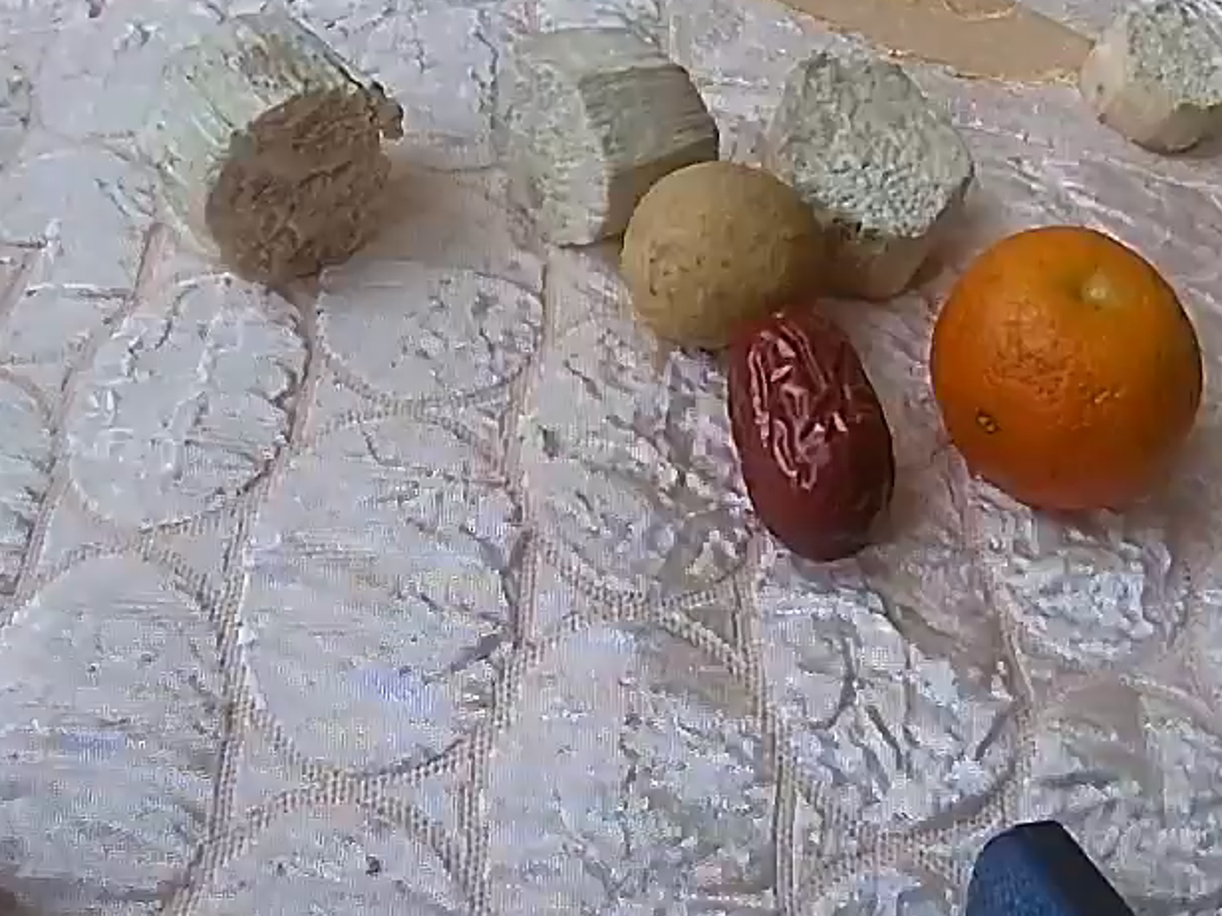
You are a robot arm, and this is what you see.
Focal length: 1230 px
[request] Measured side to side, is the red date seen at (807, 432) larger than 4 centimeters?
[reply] no
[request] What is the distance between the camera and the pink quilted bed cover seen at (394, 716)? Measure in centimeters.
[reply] 12.3 centimeters
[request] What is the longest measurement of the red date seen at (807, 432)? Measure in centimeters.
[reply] 2.8 centimeters
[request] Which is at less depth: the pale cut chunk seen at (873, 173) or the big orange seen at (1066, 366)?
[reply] the big orange
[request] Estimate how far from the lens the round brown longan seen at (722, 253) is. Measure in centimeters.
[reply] 13.9 centimeters
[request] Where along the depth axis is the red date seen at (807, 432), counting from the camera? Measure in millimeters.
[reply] 126 millimeters
